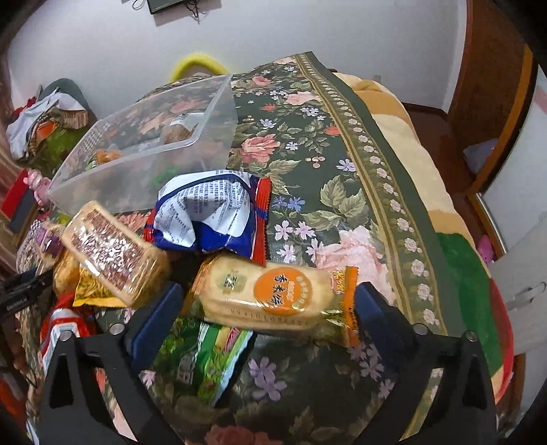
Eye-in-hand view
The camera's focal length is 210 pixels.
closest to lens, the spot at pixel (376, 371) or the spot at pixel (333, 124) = the spot at pixel (376, 371)
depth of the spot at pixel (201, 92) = 0.227 m
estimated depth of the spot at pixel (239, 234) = 0.119 m
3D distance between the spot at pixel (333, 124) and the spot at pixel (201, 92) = 0.173 m
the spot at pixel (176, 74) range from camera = 1.025 m
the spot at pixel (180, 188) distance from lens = 0.136 m
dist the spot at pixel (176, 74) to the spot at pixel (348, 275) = 1.515 m
